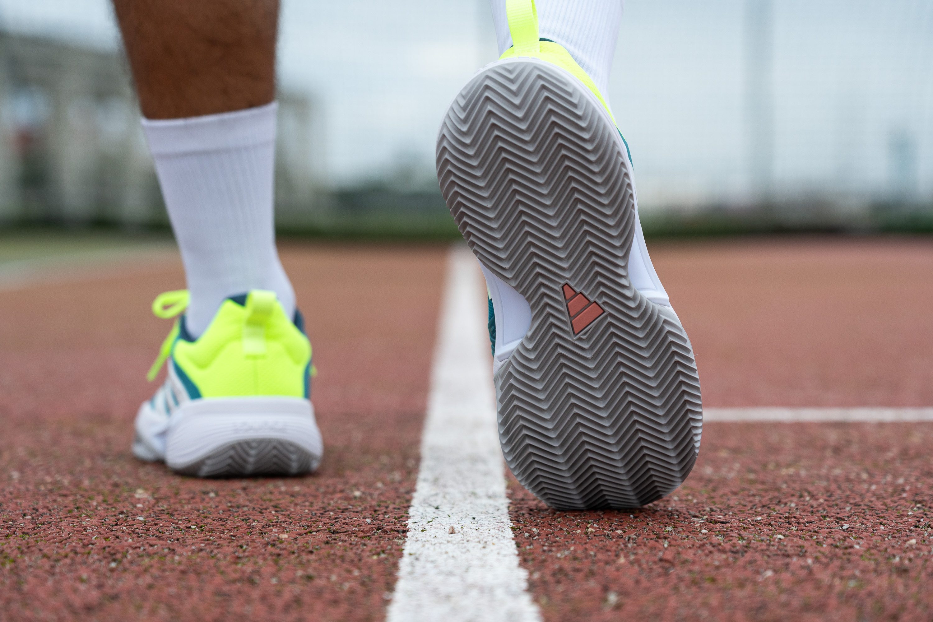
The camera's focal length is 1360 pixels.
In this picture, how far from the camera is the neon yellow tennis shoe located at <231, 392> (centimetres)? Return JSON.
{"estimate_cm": 82.6}
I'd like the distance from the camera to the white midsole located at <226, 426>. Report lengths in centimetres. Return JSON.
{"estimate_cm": 81.5}
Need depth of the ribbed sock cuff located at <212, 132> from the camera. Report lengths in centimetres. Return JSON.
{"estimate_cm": 84.3}
